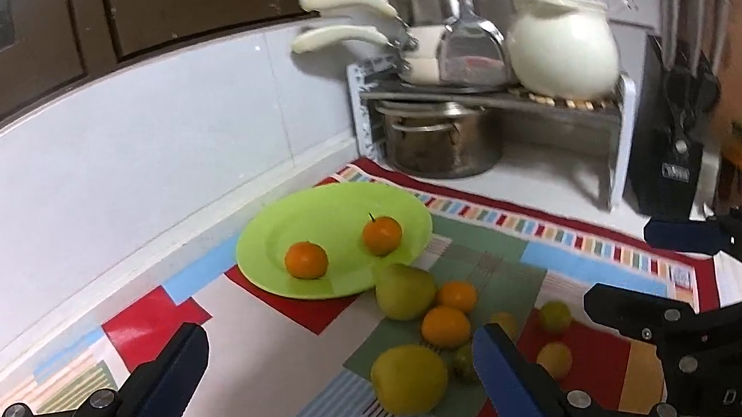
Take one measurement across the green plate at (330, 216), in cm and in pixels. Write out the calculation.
True size ≈ 21.7 cm
Opposite edges: (237, 259), (431, 221)
Apparent size = √((431 - 237)² + (259 - 221)²) = 198 px
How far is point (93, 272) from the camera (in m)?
0.310
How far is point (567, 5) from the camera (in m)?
0.265
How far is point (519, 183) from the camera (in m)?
0.456
